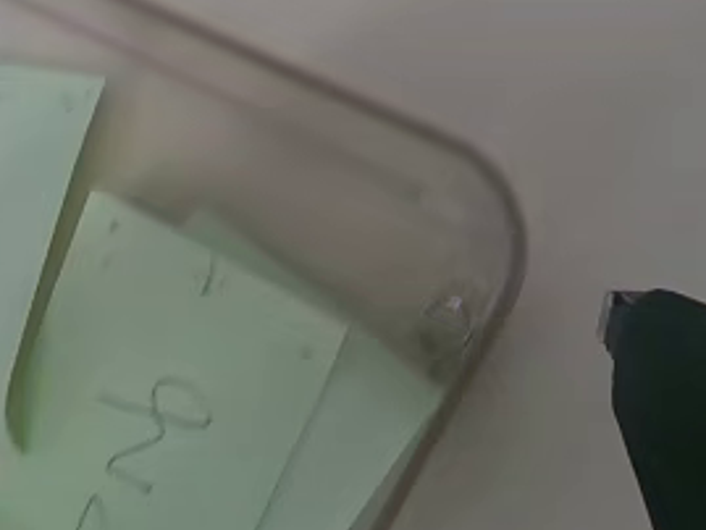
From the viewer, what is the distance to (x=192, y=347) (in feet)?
0.587

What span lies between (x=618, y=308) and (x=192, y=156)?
105mm

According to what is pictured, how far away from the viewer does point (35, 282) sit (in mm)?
193

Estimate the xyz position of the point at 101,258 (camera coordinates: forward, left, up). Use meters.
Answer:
(0.184, 0.045, 0.001)

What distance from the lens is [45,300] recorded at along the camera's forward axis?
191 mm

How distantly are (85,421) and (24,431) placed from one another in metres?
0.013

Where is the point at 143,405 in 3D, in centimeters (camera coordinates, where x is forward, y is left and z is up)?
(18.0, 3.7, -2.5)

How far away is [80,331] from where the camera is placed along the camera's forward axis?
0.602 feet

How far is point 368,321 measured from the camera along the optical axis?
18.1cm

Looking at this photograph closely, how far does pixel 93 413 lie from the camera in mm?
181

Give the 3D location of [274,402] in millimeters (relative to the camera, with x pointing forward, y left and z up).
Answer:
(175, 13, -23)

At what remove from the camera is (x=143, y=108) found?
0.637ft

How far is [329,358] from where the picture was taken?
173 mm

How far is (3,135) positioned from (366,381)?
0.290ft

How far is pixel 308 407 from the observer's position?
0.173 meters

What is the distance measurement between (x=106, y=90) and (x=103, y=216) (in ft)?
0.092

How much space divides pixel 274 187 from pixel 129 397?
0.046 metres
